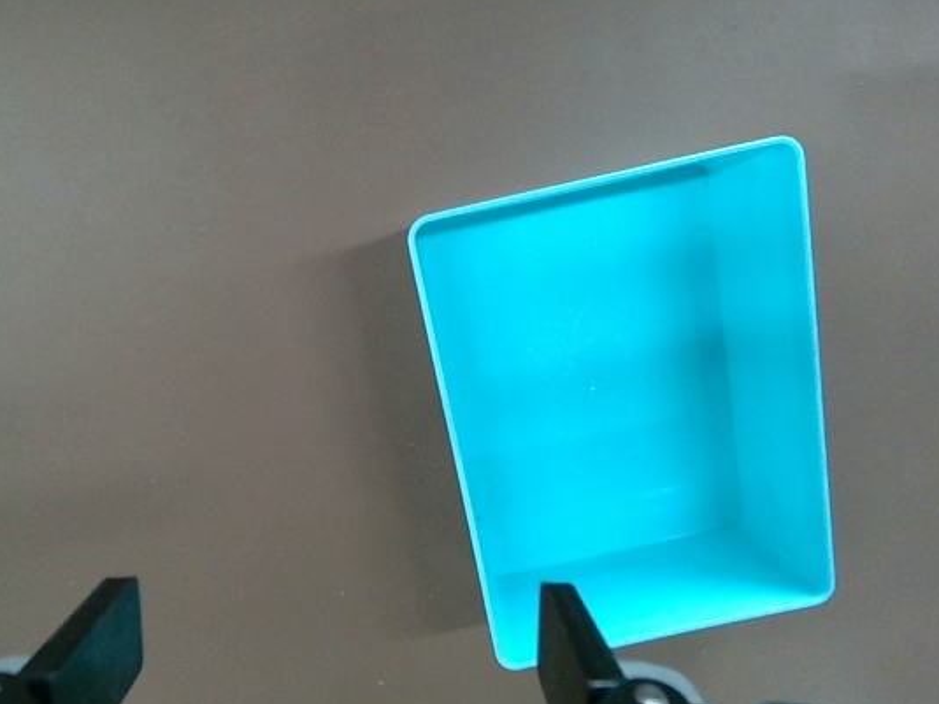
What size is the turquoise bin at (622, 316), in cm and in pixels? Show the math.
Actual span ≈ 32.6 cm
Opposite edges: (601, 178), (697, 628)
Apparent span = √((697 − 601)² + (628 − 178)²) = 460 px
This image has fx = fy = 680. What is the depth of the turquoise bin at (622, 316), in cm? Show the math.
Depth = focal length × actual span / apparent span = 680 × 32.6 / 460 = 48.2 cm
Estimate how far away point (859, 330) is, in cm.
52.9
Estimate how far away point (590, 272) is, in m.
0.513
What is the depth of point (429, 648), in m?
0.579
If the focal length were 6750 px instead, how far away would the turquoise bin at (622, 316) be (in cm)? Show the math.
Depth = focal length × actual span / apparent span = 6750 × 32.6 / 460 = 478.4 cm
